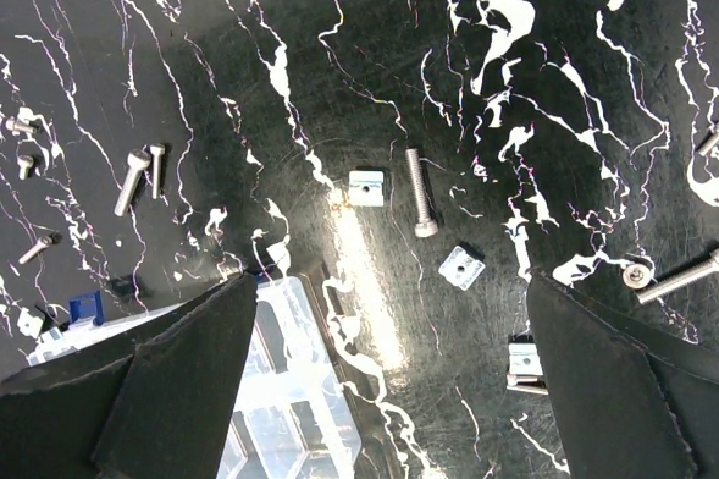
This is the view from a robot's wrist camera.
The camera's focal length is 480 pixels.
Question: If we only count the gripper's forward direction, how far is the small blue scrap near (84, 308) from the fingertips? [cm]
Answer: That'd be 8.5 centimetres.

Question: Is the gripper currently to the right of the small blue scrap near (84, 308), so that it must move left? Yes or no?
Answer: Yes

